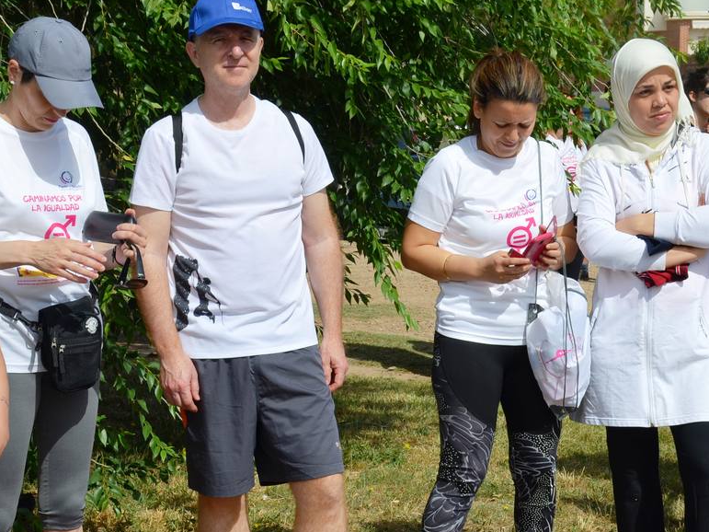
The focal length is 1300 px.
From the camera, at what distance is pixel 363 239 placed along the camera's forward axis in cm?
695

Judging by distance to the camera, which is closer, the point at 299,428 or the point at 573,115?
the point at 299,428

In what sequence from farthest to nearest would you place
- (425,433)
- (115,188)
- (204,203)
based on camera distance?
(425,433)
(115,188)
(204,203)

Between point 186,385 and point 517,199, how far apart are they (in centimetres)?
134

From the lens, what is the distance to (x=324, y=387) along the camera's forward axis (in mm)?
4379

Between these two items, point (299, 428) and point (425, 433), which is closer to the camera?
point (299, 428)

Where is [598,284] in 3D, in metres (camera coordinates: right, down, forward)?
(0.88, 0.07, 4.67)

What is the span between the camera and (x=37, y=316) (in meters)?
3.91

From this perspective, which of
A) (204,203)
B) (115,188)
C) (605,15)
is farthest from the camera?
(605,15)

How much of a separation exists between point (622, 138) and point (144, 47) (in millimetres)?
2312

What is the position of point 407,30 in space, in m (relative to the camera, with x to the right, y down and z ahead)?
(0.27, -1.17, 6.50)

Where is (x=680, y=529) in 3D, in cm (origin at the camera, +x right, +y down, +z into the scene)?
(156, 126, 616)

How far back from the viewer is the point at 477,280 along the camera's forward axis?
4515 mm

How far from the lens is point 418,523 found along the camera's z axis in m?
6.35

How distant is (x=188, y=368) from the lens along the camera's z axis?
4.17 m

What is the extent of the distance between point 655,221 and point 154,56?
2537 mm

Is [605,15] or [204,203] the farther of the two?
[605,15]

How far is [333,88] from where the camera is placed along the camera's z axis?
6.78 meters

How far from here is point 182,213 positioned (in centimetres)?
419

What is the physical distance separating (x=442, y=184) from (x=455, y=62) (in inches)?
82.8

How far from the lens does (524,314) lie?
454 centimetres

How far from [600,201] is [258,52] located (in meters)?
1.30

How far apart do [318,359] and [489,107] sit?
3.43 feet
